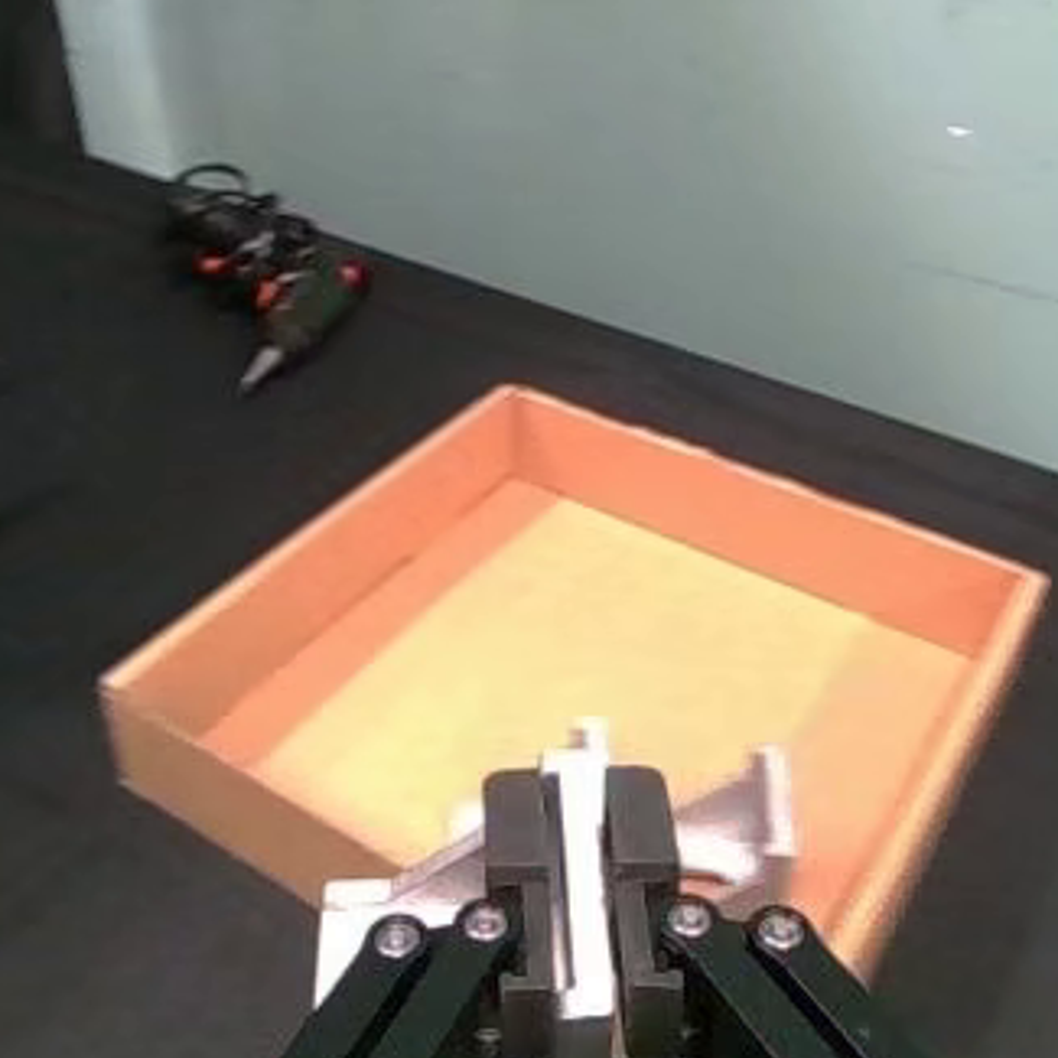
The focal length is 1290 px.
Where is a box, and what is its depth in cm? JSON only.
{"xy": [555, 564], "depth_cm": 45.7}
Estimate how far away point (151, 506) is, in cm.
48.9
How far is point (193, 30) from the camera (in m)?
1.15
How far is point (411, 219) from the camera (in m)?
1.08
